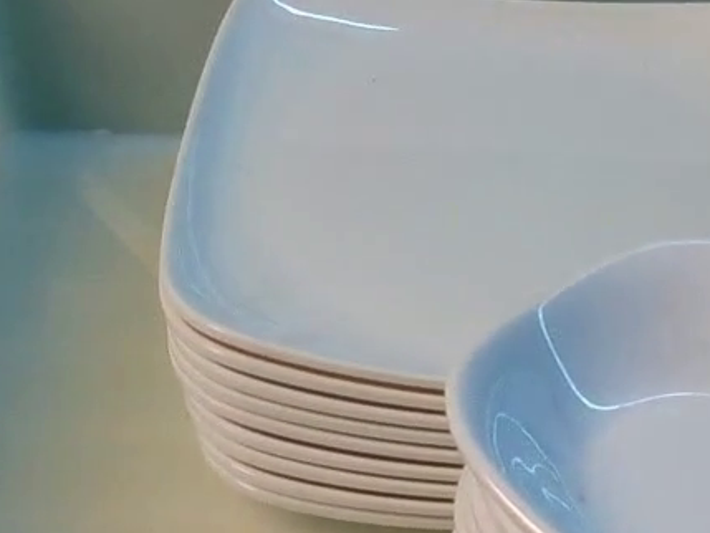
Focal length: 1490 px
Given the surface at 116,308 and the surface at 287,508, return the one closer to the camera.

surface at 287,508

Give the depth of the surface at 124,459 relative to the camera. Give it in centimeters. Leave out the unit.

51.5

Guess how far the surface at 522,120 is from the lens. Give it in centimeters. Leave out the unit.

54.1

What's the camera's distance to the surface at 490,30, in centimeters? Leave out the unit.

59.1

